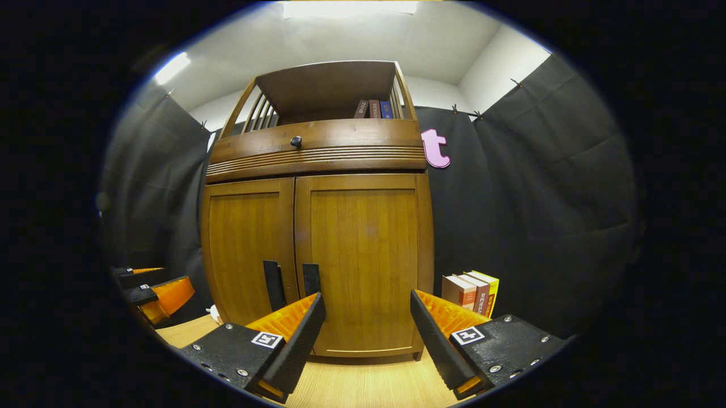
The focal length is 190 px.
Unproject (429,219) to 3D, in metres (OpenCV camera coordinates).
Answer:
(0.135, 0.025, 0.361)

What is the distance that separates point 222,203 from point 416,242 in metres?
0.483

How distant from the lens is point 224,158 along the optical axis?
1.233ft

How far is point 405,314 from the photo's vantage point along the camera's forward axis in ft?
1.098

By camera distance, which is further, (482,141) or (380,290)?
(482,141)

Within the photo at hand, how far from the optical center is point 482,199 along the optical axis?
0.914m

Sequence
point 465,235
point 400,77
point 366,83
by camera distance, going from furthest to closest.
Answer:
point 465,235
point 366,83
point 400,77

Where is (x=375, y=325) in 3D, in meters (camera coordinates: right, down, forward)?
(0.025, 0.304, 0.333)

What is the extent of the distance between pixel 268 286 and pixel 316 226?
0.184 m

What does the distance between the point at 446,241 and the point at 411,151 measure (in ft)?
2.324

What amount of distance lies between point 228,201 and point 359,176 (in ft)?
1.113

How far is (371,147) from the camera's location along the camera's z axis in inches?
15.40

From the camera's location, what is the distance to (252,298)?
333 millimetres

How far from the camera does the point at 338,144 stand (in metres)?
0.392

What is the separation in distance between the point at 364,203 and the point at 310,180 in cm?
12.9

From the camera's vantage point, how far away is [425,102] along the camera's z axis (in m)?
1.480

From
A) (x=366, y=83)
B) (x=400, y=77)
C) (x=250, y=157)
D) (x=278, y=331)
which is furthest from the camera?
(x=366, y=83)

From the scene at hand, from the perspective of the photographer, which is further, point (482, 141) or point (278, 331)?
point (482, 141)

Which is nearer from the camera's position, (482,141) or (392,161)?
(392,161)

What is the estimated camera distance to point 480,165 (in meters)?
0.949

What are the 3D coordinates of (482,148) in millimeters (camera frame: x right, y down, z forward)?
(800, -457, 968)

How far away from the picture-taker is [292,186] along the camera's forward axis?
37.6 cm

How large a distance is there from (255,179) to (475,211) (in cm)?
105.6
